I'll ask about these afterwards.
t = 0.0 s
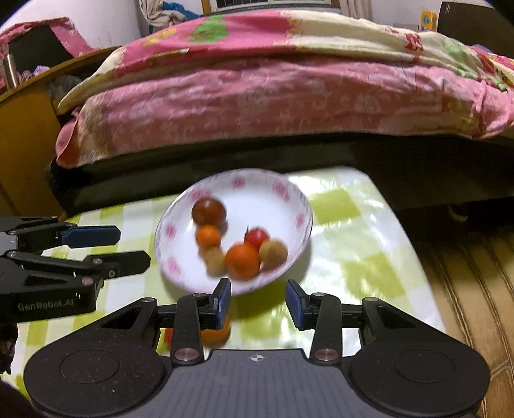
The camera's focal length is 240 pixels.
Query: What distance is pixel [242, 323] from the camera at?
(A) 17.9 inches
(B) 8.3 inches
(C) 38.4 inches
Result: (B) 8.3 inches
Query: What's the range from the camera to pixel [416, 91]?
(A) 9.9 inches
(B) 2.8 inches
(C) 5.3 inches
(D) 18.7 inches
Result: (A) 9.9 inches
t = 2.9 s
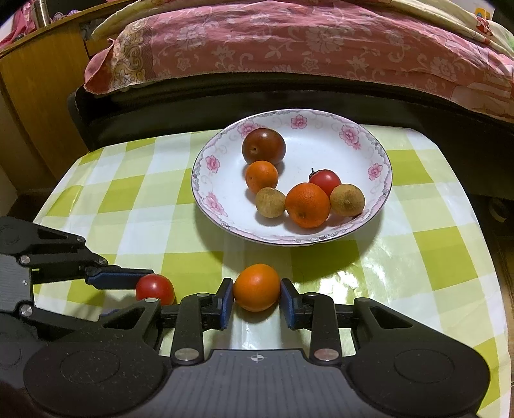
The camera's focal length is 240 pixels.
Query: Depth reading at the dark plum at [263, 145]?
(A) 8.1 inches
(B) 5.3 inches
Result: (A) 8.1 inches
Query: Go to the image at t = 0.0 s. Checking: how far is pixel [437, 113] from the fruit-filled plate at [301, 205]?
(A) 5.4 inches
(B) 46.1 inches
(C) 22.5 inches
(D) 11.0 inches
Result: (D) 11.0 inches
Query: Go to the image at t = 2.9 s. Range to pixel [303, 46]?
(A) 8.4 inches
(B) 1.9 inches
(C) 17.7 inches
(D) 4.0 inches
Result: (A) 8.4 inches
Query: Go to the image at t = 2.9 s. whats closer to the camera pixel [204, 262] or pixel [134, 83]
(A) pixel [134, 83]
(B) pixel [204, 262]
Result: (B) pixel [204, 262]
